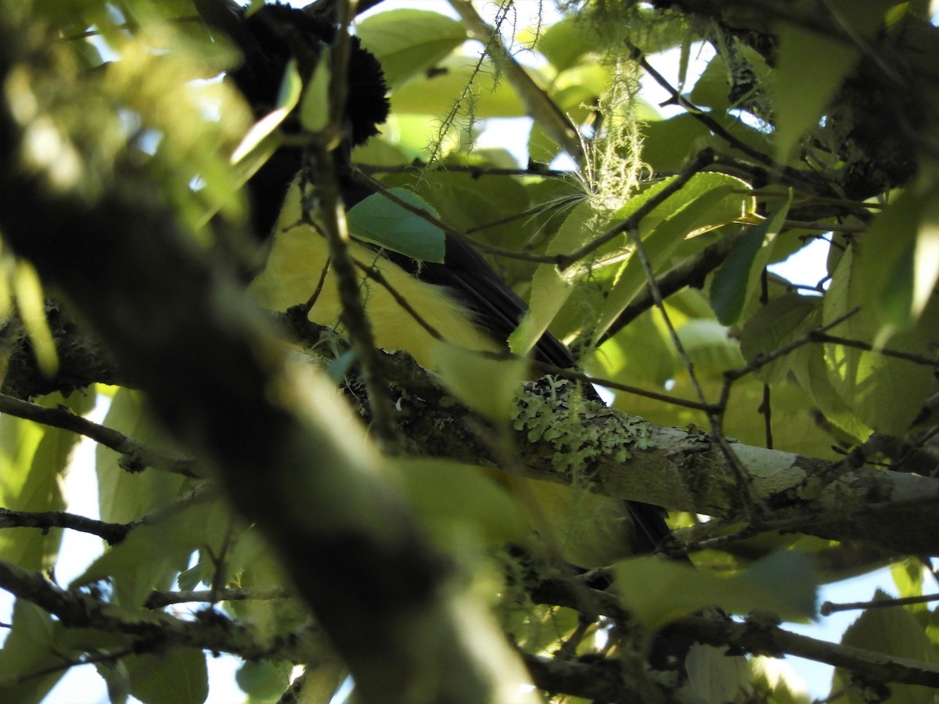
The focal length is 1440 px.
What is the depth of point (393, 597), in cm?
38.4
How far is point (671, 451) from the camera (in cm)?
68.6
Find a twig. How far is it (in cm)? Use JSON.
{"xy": [714, 123], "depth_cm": 79.2}
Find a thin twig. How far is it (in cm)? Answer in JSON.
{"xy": [643, 208], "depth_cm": 61.6}
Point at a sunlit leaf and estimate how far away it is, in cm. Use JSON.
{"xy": [674, 228], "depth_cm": 64.2}
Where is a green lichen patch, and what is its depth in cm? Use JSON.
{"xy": [577, 426], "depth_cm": 69.1}
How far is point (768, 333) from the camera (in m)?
0.813
